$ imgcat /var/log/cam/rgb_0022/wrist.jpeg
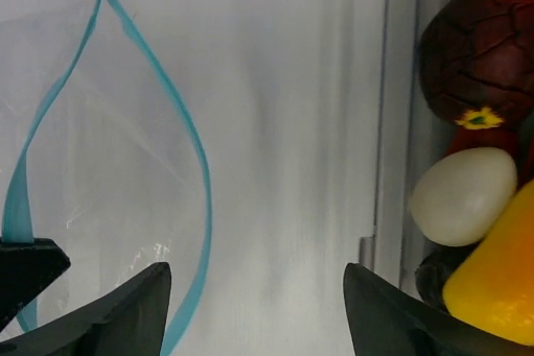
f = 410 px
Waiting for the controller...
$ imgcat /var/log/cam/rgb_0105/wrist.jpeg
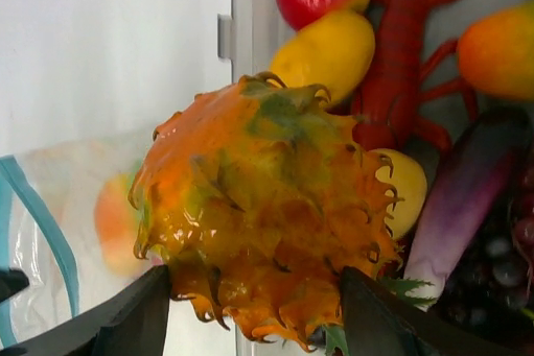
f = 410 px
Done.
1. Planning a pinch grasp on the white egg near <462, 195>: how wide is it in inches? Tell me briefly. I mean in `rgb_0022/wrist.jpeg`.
Width-wise, the white egg near <462, 195> comes in at 2.3 inches.
